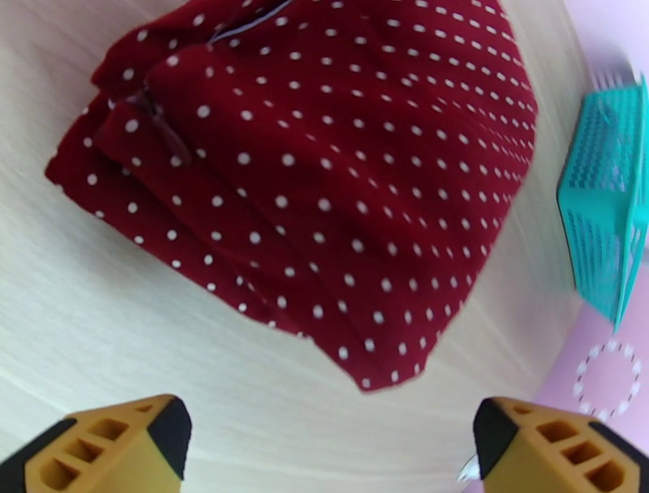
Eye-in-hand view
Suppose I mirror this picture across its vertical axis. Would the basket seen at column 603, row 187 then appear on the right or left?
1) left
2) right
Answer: 1
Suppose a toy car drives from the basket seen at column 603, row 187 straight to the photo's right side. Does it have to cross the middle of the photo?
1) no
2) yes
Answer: 1
